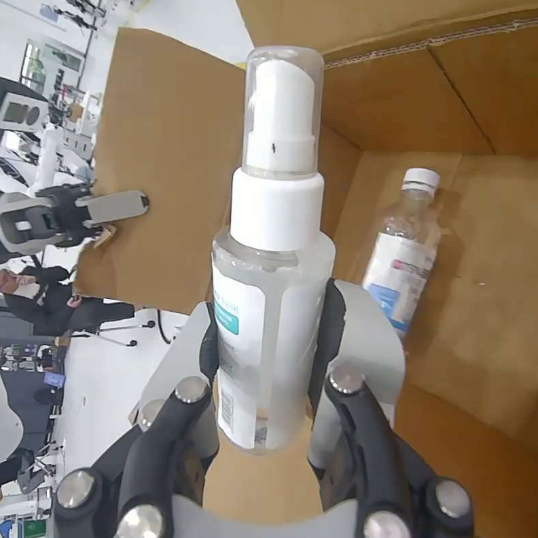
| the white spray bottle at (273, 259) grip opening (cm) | 3.7 |
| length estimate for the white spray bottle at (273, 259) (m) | 0.129 |
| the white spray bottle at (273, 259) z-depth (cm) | 9.3 |
